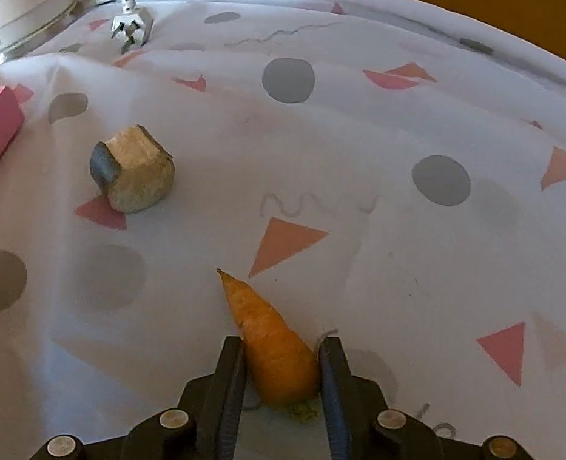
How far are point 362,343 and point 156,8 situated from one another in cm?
34.8

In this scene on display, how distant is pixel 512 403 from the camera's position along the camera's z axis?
0.112 m

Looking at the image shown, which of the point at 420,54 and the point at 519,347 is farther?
the point at 420,54

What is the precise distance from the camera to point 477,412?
0.365 ft

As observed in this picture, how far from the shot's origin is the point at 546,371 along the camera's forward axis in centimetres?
11.8

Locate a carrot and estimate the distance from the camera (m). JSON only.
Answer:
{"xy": [275, 347], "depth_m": 0.110}

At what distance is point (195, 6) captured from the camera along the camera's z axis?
11.83 inches

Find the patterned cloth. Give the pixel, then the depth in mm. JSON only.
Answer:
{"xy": [472, 250], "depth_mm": 151}

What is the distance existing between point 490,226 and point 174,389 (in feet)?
0.498

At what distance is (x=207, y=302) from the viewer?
136mm

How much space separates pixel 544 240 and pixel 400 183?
0.080 meters

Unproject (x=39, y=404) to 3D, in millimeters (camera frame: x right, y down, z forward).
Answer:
(-90, 63, 105)

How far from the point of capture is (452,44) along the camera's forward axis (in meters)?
0.258

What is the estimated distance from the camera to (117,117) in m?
0.190

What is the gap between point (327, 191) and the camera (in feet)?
0.553

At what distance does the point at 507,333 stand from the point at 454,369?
0.100 feet

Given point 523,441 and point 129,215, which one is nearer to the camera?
point 523,441

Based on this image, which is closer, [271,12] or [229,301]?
[229,301]

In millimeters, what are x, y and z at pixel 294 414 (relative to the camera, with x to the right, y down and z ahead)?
(4, 60, 111)
